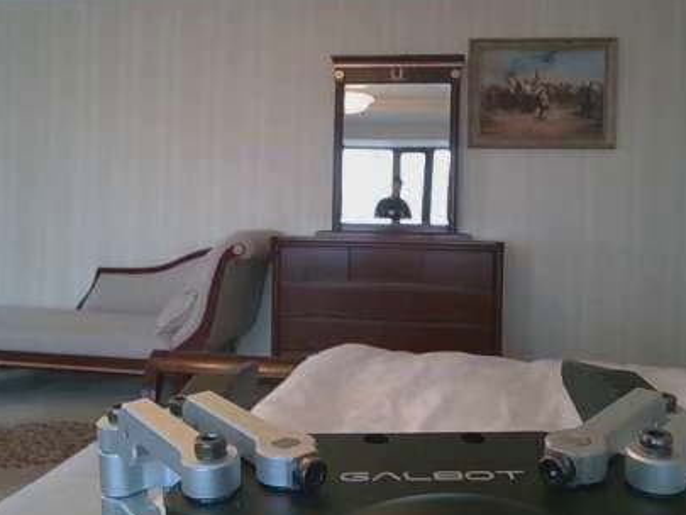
Q: For this image, determine the depth of the white-cushioned dark-wood chaise located at (70, 317). Report lengths in centimetres.
A: ~363 cm.
Q: what depth is the spot at (617, 278) at
Report lengths in centimetres.
A: ~351 cm.
Q: Distance of the spot at (366, 43) from the lens (centimetres)?
A: ~365 cm.
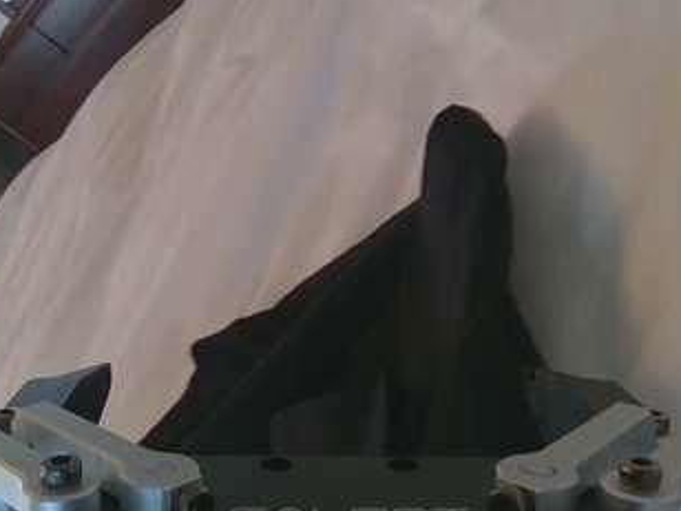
Q: For this image, determine the depth of the dark sleeve located at (463, 246). Report lengths in centimetres.
A: ~27 cm.
Q: what depth is the spot at (40, 341) at
Report lengths in centimetres.
A: ~64 cm.
Q: Distance of the spot at (518, 505) from the lens (centimetres)?
A: ~13 cm.
